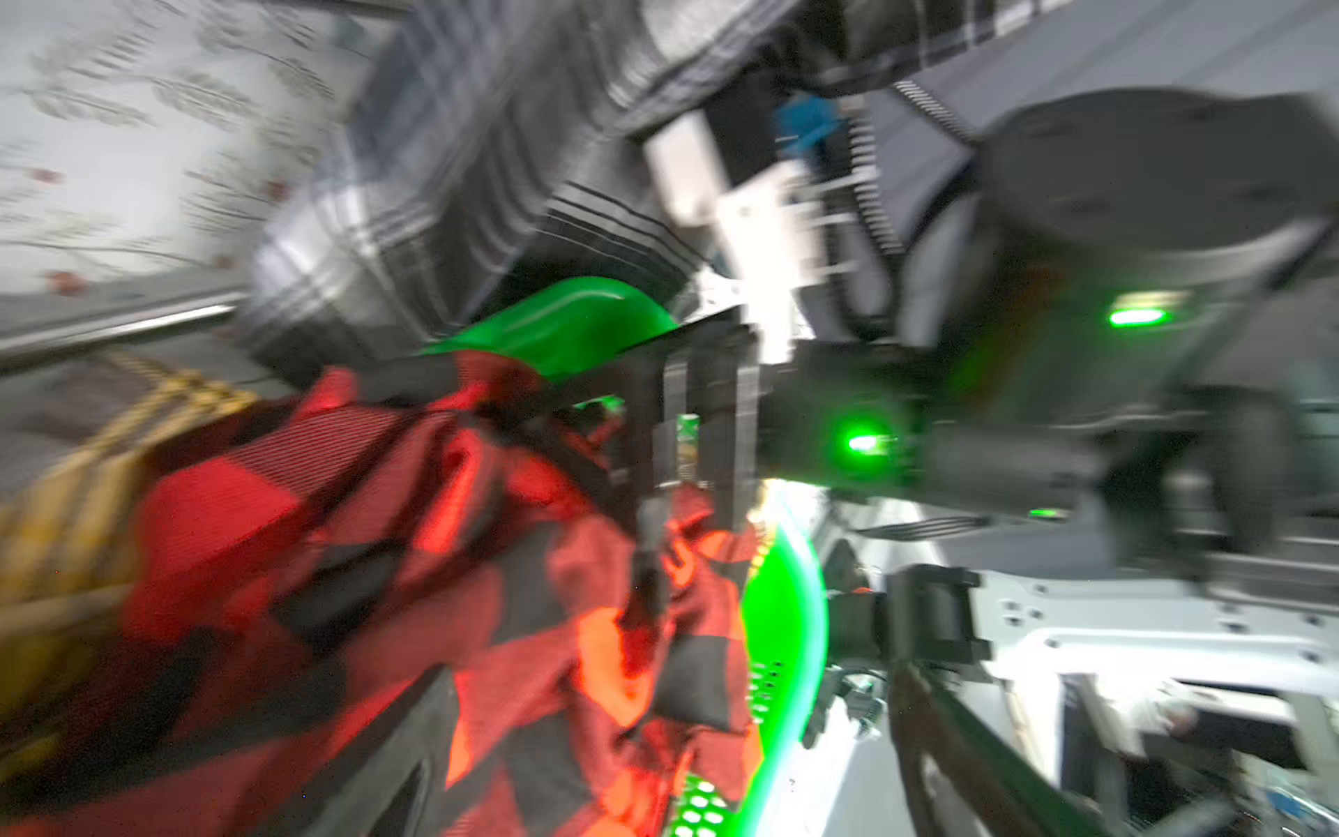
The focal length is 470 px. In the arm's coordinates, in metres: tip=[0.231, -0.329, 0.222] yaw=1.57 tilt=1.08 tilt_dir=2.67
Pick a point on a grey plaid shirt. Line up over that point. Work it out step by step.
Grey plaid shirt: pixel (481, 178)
Going straight down, the gripper lands at: (556, 675)
Error right in the picture ≈ -0.046 m
Error up in the picture ≈ 0.138 m
Picture right, in the arm's axes = (cos(yaw), sin(yaw)) = (cos(1.57), sin(1.57)) = (0.001, 1.000)
Picture up, in the arm's axes = (-sin(yaw), cos(yaw)) = (-1.000, 0.001)
Move = error right * picture right + error up * picture up = -0.046 * (0.001, 1.000) + 0.138 * (-1.000, 0.001) = (-0.138, -0.046) m
Goal = tip + move = (0.231, -0.329) + (-0.138, -0.046) = (0.093, -0.375) m
Distance to move = sqrt((-0.138)^2 + (-0.046)^2) = 0.145 m
Lined up before the move (within 0.02 m)? 0.145 >= 0.02, so no
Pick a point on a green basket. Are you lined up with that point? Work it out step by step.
Green basket: pixel (569, 326)
Going straight down, the gripper lands at: (556, 675)
Error right in the picture ≈ 0.026 m
Error up in the picture ≈ 0.157 m
Picture right, in the arm's axes = (cos(yaw), sin(yaw)) = (cos(1.57), sin(1.57)) = (0.001, 1.000)
Picture up, in the arm's axes = (-sin(yaw), cos(yaw)) = (-1.000, 0.001)
Move = error right * picture right + error up * picture up = 0.026 * (0.001, 1.000) + 0.157 * (-1.000, 0.001) = (-0.157, 0.026) m
Goal = tip + move = (0.231, -0.329) + (-0.157, 0.026) = (0.074, -0.303) m
Distance to move = sqrt((-0.157)^2 + 0.026^2) = 0.159 m
Lined up (within 0.02 m)? 0.159 >= 0.02, so no
